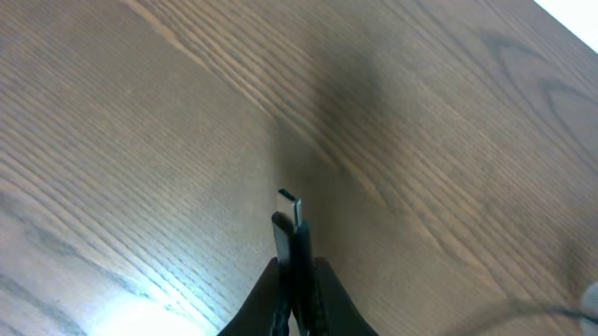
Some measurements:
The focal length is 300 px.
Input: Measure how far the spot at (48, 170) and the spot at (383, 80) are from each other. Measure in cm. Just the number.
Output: 32.5
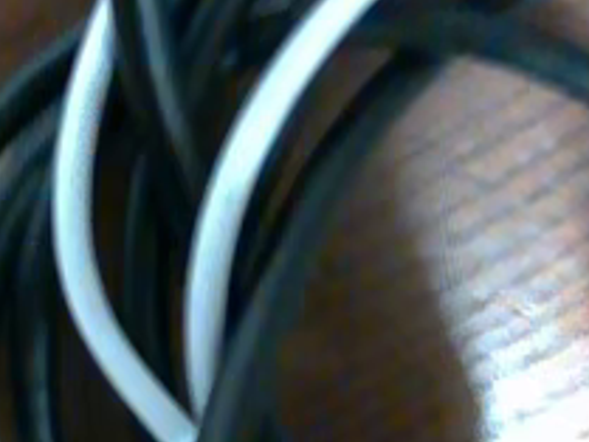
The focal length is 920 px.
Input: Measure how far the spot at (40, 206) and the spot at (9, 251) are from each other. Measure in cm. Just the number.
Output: 0.5
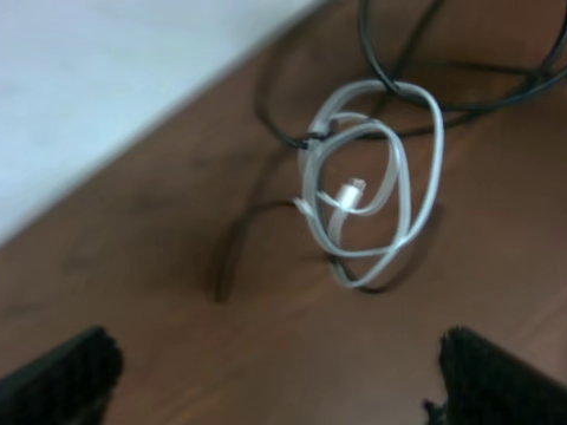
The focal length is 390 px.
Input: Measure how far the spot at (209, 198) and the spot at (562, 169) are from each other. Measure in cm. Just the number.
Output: 42.5
